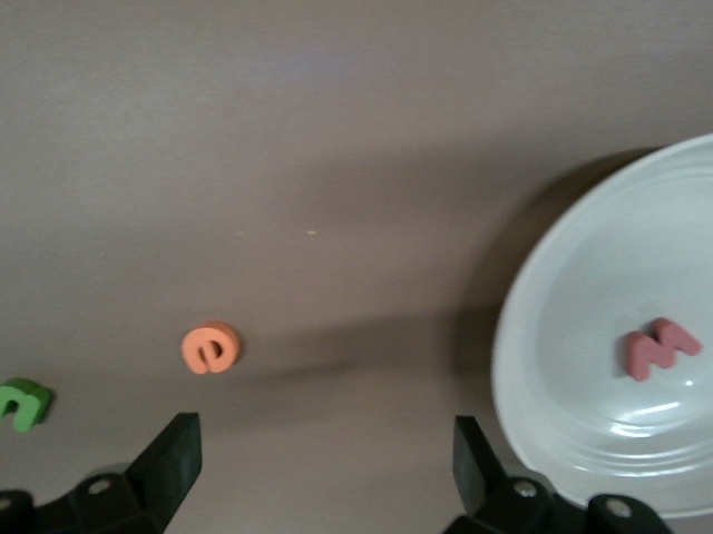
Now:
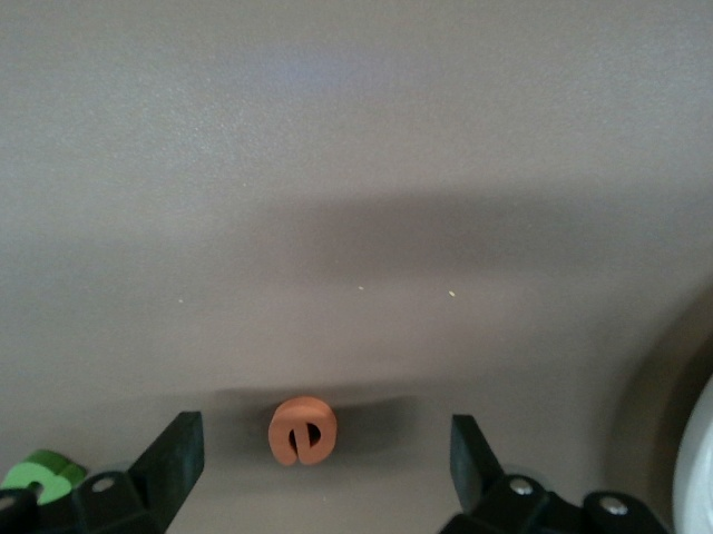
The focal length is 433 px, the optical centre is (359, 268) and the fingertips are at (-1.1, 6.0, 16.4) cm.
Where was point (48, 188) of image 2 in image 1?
out of view
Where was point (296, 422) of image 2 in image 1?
[204, 341]
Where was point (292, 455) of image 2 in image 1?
[202, 365]
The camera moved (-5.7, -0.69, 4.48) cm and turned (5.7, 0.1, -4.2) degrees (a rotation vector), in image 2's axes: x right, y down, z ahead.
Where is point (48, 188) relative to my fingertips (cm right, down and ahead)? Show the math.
Match in image 1: out of view, so can't triangulate
Depth ≈ 15.1 cm
Right of the camera ≈ -11.0 cm
Down from the camera ≈ -2.8 cm
Offset = (right, down, depth) - fingertips = (-11.0, -2.8, 15.1) - (-1.1, 6.0, 16.4) = (-9.9, -8.8, -1.3) cm
Is that point where the fingertips would close? no
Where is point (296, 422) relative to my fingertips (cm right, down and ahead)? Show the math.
Match in image 1: (204, 341)
Lens distortion: small
Without the rotation = (204, 341) rotated by (-5.7, -0.1, 4.2) degrees = (193, 374)
Parallax in x = 193 - 296 = -103 px
Pixels from centre = 193 - 359 = -166 px
Depth = (focal length * move right - pixels from centre * move ahead) / parallax = (433 * (-5.7) - (-166) * 4.48) / (-103) = (-2468.1 - (-743.68)) / (-103) = -1724.42 / (-103) = 16.7 cm
Right of the camera = (x - centre x) * depth / focal length = (296 - 359) * 16.7 / 433 = -2.4 cm
Down from the camera = (y - centre y) * depth / focal length = (422 - 268) * 16.7 / 433 = 5.9 cm
Offset = (right, down, depth) - fingertips = (-2.4, 5.9, 16.7) - (-1.1, 6.0, 16.4) = (-1.3, -0.1, 0.3) cm
Is that point where the fingertips would close? yes
